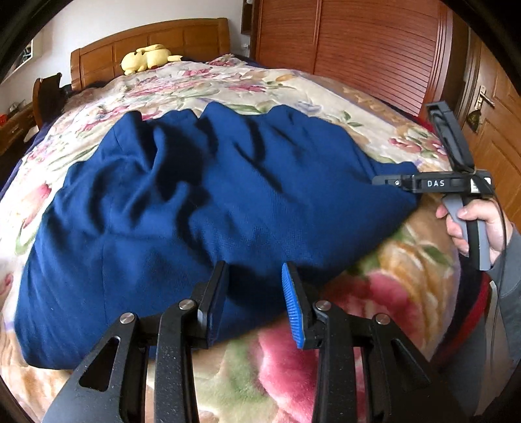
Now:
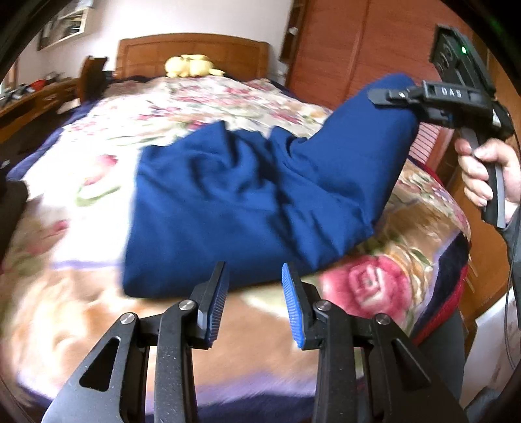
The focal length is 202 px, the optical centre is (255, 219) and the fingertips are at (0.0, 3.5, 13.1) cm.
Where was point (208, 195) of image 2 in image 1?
[102, 225]
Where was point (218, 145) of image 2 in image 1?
[131, 143]
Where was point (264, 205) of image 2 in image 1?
[159, 227]
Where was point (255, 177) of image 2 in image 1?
[155, 182]
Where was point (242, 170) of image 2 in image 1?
[151, 172]
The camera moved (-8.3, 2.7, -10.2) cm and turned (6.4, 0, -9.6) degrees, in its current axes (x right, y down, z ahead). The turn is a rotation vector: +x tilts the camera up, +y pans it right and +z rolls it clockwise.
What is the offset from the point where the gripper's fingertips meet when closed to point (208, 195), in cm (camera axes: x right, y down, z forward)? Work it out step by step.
Same point in image 1: (102, 225)
Lens distortion: too large to triangulate
Depth by eye ≈ 24.4 cm
Right of the camera ≈ -5.8 cm
Down from the camera ≈ -3.0 cm
From the fingertips = (right, down, depth) - fingertips = (-5.8, -3.0, 24.4) - (0.0, 3.5, 13.1) = (-5.8, -6.5, 11.3) cm
Between the fingers? no
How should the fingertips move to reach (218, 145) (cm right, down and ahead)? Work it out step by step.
Same point in image 1: (131, 143)
Lens distortion: too large to triangulate
Depth by eye ≈ 33.0 cm
Right of the camera ≈ -6.3 cm
Down from the camera ≈ -12.8 cm
From the fingertips = (right, down, depth) - fingertips = (-6.3, -12.8, 33.0) - (0.0, 3.5, 13.1) = (-6.3, -16.3, 19.9) cm
Between the fingers? no
